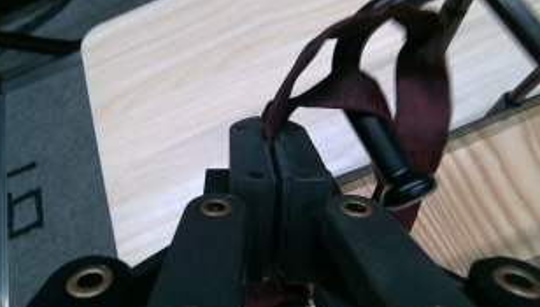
the surface at x=20, y=157 depth (from camera): 108 cm.
distance from camera to the surface at x=241, y=157: 9 cm.
viewer distance to the black peg at x=386, y=151: 8 cm.
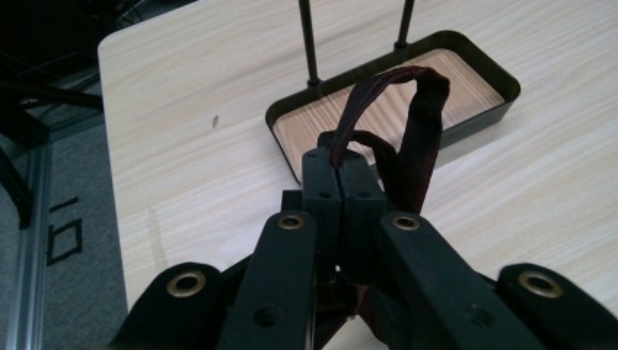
the surface at x=500, y=312 depth (from camera): 5 cm.
distance from camera to the surface at x=50, y=31: 116 cm.
viewer distance to the surface at x=602, y=288: 21 cm.
